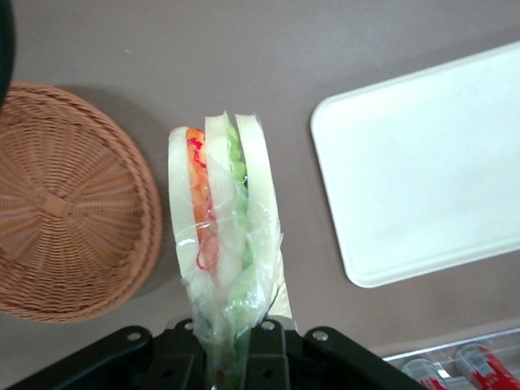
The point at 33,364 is zero millimetres above the table.
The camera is four hundred seven millimetres above the table.
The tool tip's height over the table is two hundred sixty-two millimetres.
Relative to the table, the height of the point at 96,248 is sixteen millimetres.
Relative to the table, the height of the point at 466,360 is eighteen millimetres.
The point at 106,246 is sixteen millimetres above the table.
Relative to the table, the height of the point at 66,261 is fifteen millimetres.
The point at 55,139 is sixteen millimetres above the table.
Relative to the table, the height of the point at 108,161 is sixteen millimetres.
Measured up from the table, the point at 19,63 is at zero millimetres.
